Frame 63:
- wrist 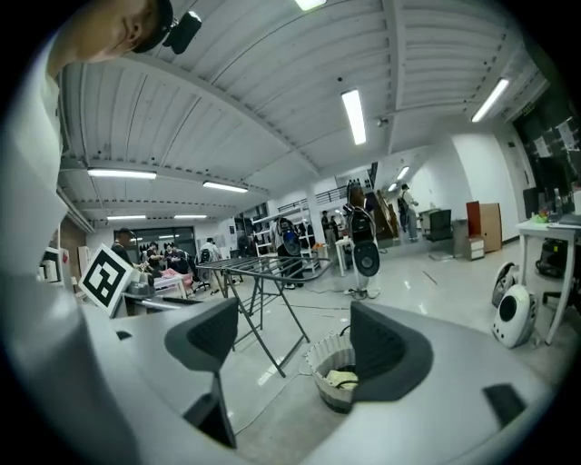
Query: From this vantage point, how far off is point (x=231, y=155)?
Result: 2.40 m
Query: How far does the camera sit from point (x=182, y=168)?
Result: 2.25 m
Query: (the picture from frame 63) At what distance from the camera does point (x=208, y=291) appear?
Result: 3.35 m
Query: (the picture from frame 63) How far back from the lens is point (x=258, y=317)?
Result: 1.77 m
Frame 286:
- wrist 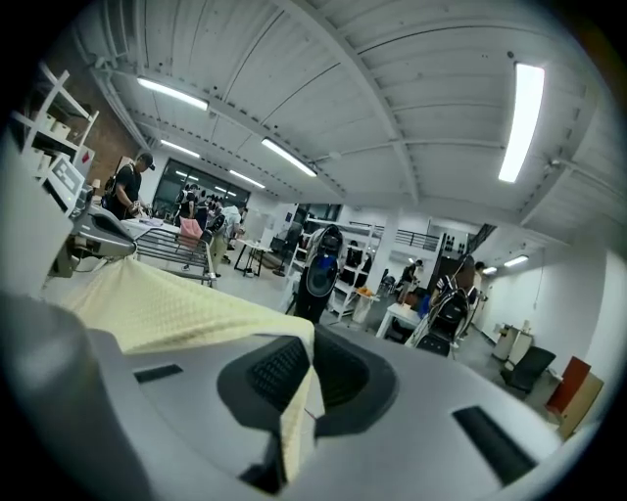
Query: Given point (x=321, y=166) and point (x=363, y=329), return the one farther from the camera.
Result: point (x=321, y=166)
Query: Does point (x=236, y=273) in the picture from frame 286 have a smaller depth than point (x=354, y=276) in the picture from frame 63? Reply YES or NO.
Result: NO
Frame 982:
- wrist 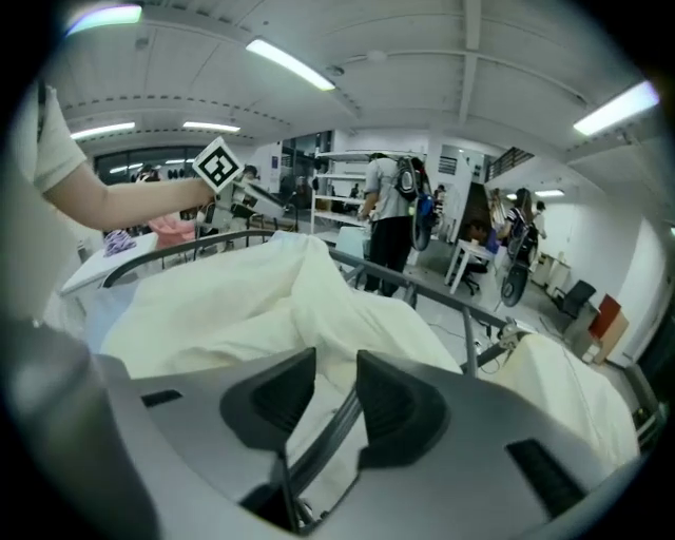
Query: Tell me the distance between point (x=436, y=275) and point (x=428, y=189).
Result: 1.84 m
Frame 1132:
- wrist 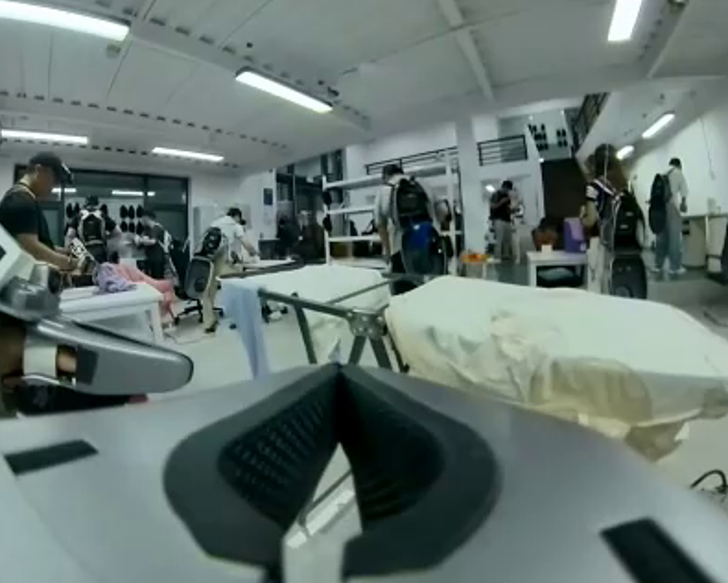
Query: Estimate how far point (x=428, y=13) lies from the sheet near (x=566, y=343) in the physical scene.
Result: 2.64 m
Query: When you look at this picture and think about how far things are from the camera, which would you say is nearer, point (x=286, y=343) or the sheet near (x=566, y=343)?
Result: the sheet near (x=566, y=343)
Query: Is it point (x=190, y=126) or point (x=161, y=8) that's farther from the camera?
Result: point (x=190, y=126)
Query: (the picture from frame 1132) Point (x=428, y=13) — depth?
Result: 1.57 m
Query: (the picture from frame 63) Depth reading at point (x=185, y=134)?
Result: 1.51 m
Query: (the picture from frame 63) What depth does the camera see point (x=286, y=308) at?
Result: 1.94 m
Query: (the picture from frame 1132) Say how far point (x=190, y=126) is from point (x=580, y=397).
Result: 5.04 m
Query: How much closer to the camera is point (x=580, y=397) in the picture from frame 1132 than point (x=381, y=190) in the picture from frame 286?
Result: 2.67 m
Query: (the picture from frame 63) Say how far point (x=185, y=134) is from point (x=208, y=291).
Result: 3.75 m
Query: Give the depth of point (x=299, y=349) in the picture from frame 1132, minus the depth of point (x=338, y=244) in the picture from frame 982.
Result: 0.51 m
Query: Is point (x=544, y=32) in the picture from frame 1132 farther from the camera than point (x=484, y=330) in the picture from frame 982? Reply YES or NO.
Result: YES
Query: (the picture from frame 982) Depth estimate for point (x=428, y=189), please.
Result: 1.17 m
